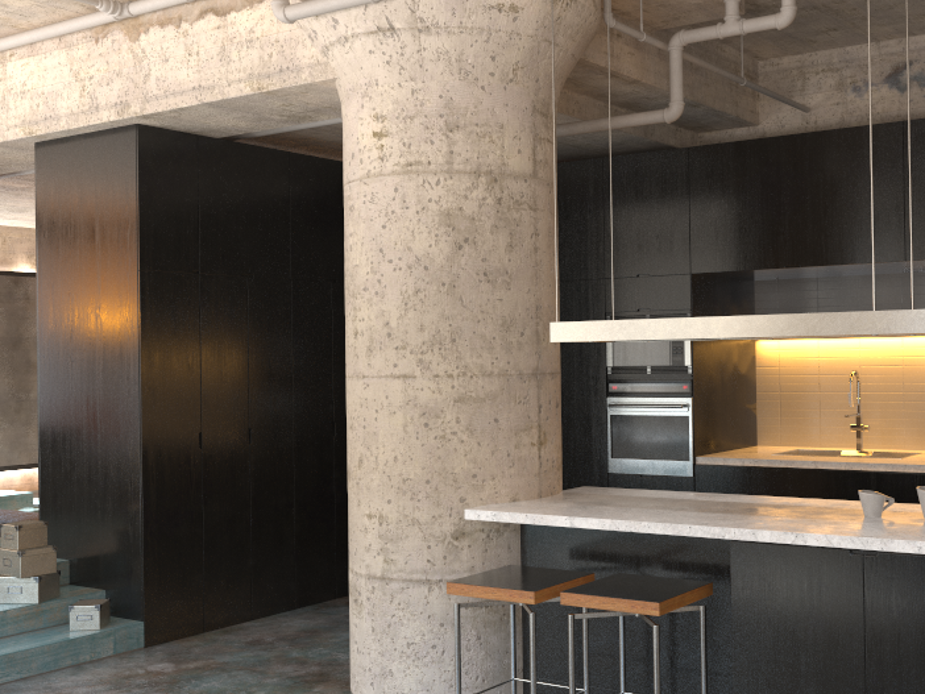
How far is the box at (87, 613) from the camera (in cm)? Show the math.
Opposite edges: (69, 615), (109, 615)
Actual size ≈ 23.1 cm
Size in the image = 109 − 69 = 40 px
Focal length ≈ 1170 px
Depth = focal length × actual size ÷ size in the image = 1170 × 23.1 ÷ 40 = 675.7 cm
